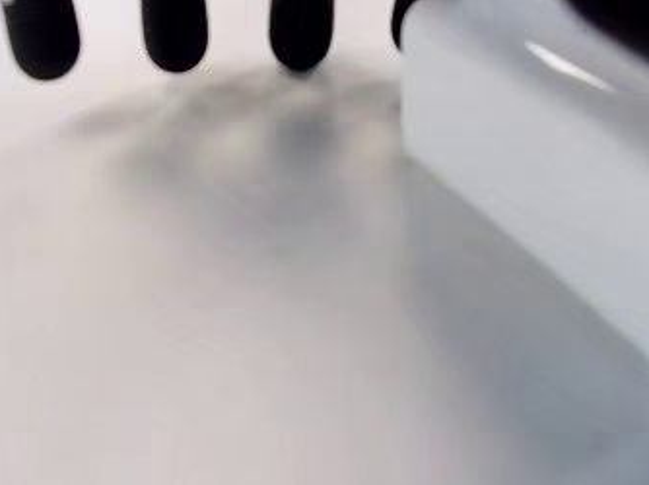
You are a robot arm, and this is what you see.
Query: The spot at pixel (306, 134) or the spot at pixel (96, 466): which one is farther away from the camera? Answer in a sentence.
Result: The more distant is the spot at pixel (306, 134).
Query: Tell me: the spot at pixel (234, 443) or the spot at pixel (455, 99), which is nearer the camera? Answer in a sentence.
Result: That's the spot at pixel (234, 443).
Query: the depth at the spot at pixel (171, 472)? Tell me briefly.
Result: Depth: 3.3 inches.
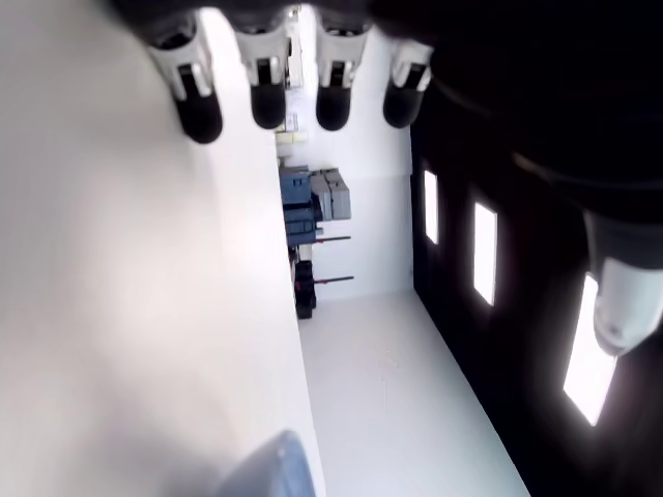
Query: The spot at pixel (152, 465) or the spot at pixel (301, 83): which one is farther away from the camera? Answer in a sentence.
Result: The more distant is the spot at pixel (301, 83).
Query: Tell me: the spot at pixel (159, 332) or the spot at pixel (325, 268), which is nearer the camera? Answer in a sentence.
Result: That's the spot at pixel (159, 332).
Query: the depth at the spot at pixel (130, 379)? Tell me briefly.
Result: Depth: 3.0 inches.
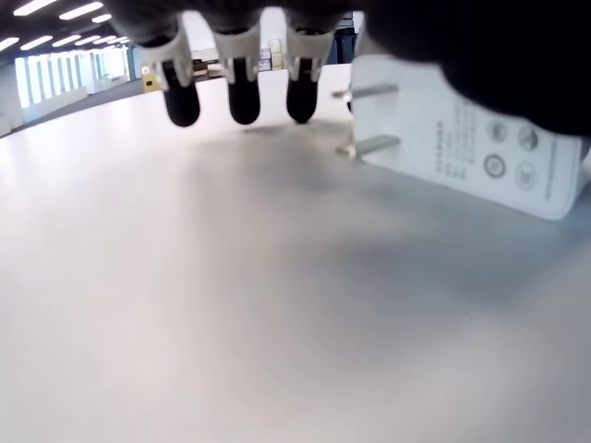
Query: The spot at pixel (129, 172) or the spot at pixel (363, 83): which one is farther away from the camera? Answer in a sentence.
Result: The more distant is the spot at pixel (129, 172).
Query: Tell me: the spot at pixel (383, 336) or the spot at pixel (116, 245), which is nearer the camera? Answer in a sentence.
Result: That's the spot at pixel (383, 336).
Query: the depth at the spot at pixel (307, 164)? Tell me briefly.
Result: Depth: 4.2 inches.
